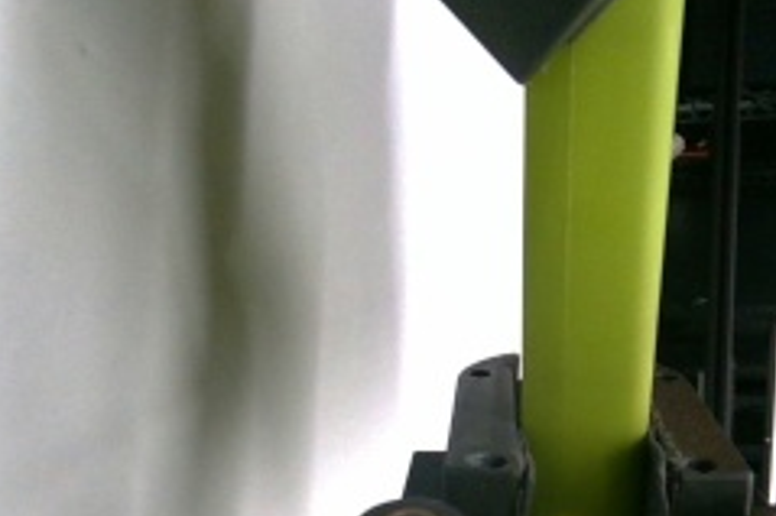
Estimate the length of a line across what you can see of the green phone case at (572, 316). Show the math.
Real size ~ 1.5 cm
Edge pixels: (522, 312), (655, 323)
Apparent size = sqrt((655 - 522)**2 + (323 - 312)**2) = 133 px
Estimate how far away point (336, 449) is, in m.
0.161
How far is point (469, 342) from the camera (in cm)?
24.2
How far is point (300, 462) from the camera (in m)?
0.147
